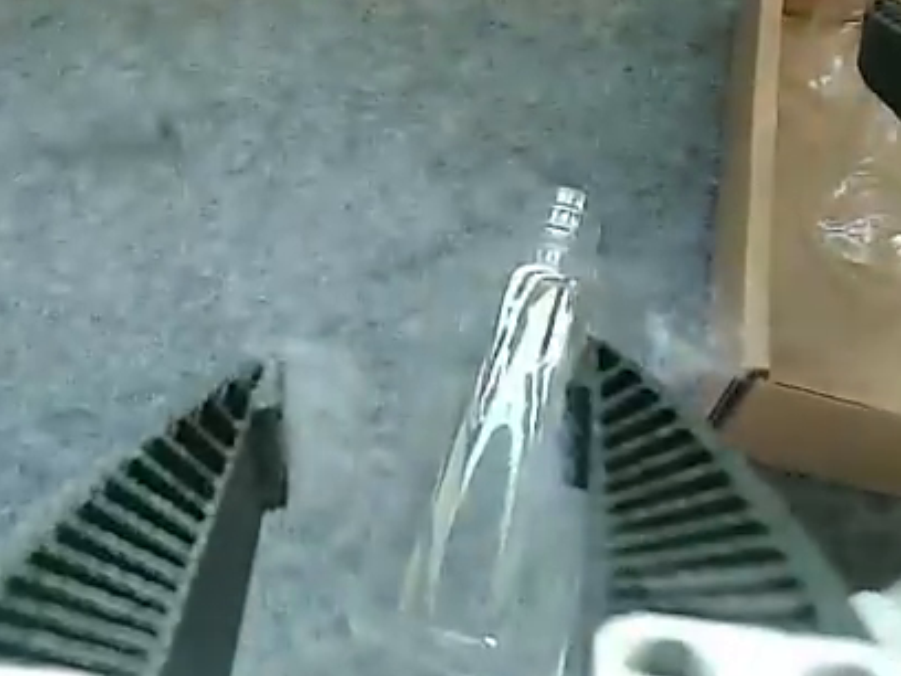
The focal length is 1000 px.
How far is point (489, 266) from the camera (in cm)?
26.2
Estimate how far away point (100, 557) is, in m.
0.096
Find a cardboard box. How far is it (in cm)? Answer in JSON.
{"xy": [833, 345], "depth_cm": 24.3}
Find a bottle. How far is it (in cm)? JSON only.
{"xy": [480, 599], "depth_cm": 21.6}
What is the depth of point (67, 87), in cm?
30.2
